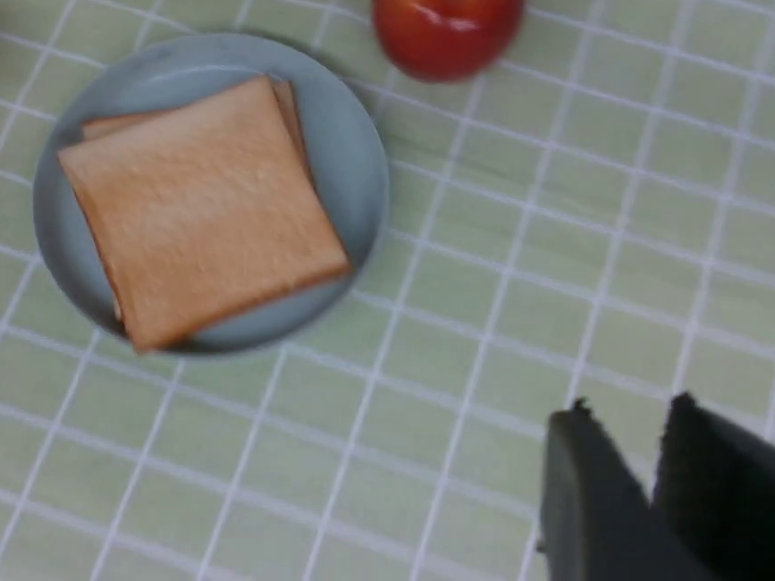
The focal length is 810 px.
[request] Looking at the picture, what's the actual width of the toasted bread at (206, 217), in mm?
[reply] About 110 mm
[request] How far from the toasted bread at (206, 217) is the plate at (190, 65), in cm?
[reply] About 10.4 cm
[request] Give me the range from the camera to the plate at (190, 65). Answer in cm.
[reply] About 45.5 cm
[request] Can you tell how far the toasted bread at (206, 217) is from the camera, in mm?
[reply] About 403 mm
